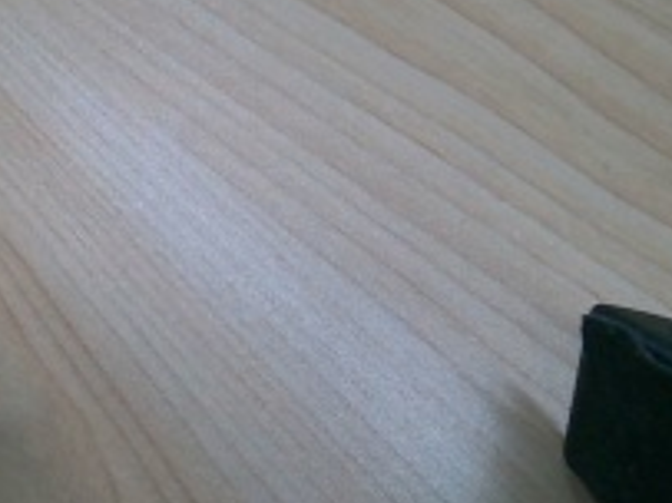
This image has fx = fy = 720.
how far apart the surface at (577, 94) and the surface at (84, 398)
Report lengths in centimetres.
10.3 centimetres
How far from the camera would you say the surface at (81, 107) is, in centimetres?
12.4 centimetres
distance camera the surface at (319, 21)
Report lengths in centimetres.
14.4 centimetres
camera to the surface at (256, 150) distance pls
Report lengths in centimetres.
12.5 centimetres
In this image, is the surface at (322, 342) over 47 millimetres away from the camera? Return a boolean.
true
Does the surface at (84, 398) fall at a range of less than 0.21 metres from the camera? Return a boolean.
true
